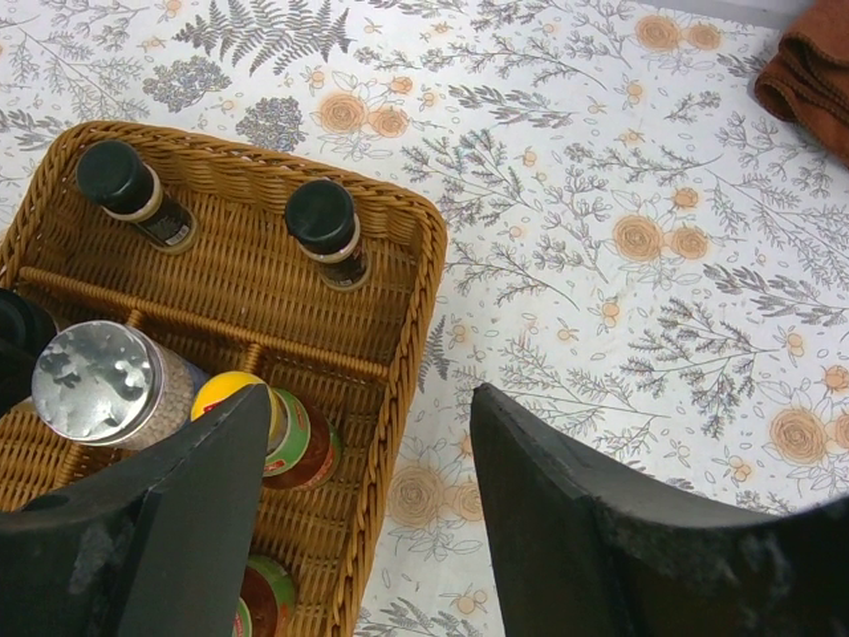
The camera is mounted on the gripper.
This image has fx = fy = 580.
Taking depth into account, the wicker tray at (234, 301) and the jar at (117, 385) are 7in apart.
Comparing the rust-brown cloth and the jar at (117, 385), the smaller distance from the camera belongs to the jar.
The wicker tray sits 17in from the camera.
The depth of the black lid at (320, 205) is 13in.
